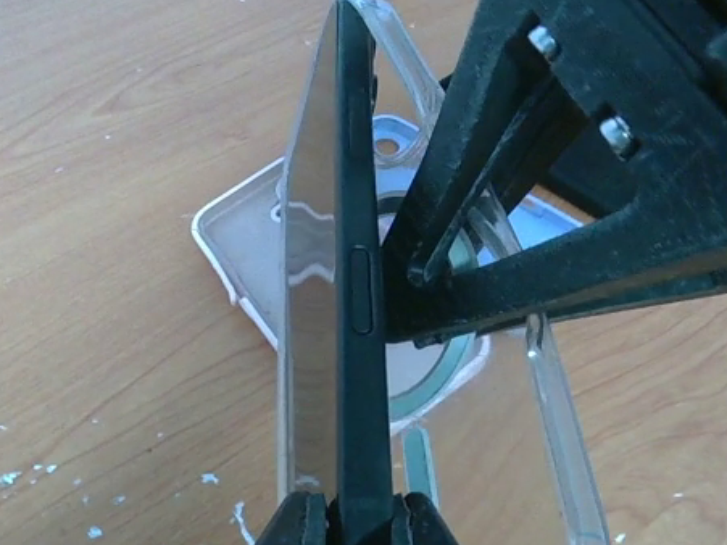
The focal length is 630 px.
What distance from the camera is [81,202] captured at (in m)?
0.335

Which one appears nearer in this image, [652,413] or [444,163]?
[444,163]

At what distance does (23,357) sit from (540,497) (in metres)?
0.228

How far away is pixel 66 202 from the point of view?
0.336 metres

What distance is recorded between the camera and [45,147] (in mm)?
364

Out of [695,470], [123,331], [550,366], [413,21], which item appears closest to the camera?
[550,366]

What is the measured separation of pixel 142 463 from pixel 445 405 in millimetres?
125

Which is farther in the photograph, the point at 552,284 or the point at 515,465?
the point at 515,465

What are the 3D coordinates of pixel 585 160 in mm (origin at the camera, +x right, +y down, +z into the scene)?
(122, -61, 351)

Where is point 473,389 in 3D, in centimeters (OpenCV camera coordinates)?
(4.7, 5.0, 27.0)

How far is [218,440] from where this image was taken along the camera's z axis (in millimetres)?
251

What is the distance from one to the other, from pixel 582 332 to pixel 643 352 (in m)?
0.027

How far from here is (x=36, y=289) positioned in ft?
0.978

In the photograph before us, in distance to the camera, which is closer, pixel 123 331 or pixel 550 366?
pixel 550 366

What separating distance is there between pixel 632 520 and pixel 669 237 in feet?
0.623

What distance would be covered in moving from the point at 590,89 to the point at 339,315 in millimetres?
48

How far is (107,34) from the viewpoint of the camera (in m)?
0.439

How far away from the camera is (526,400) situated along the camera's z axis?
0.875 feet

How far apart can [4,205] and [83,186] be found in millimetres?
42

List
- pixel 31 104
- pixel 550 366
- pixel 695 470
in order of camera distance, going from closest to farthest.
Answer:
pixel 550 366 → pixel 695 470 → pixel 31 104

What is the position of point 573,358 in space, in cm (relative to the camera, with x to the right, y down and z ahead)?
(9.3, 3.8, 28.0)

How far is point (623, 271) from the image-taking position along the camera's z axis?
0.092m

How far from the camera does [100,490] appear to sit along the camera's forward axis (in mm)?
237
